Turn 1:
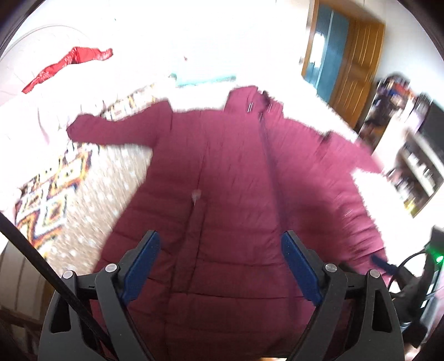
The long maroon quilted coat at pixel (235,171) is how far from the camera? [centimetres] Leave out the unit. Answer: 34.1
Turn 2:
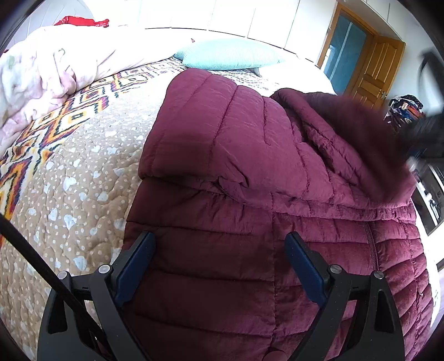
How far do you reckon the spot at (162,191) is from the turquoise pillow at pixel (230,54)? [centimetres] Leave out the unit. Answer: 64.1
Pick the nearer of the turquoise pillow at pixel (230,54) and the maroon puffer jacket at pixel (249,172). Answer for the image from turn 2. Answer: maroon puffer jacket
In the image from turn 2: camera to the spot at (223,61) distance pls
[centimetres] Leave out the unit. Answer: 52.0
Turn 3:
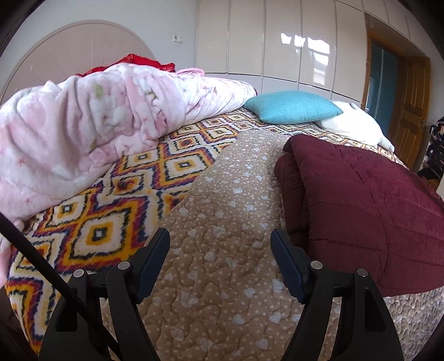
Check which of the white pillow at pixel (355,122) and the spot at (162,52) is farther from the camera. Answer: spot at (162,52)
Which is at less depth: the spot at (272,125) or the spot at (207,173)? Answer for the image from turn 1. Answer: spot at (207,173)
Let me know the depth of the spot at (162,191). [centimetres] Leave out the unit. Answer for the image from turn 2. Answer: 12.0
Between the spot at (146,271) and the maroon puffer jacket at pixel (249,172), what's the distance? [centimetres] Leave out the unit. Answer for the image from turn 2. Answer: 9.6
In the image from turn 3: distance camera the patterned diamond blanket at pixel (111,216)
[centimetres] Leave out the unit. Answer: 22.5
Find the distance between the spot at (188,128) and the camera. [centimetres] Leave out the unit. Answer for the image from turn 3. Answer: 59.4
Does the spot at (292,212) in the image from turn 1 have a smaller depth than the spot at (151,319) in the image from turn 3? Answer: Nope
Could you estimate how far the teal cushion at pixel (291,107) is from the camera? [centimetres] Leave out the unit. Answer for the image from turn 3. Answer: 62.6
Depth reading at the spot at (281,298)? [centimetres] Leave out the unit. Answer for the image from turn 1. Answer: 17.6
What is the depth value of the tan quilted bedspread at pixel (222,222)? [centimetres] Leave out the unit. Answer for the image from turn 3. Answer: 22.5
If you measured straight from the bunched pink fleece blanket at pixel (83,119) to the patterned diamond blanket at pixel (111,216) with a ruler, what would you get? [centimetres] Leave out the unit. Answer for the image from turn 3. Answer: 23.9
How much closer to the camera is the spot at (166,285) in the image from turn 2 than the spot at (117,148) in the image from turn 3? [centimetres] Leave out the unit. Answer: 29.3
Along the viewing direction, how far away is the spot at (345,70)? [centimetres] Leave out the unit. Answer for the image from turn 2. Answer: 191.7
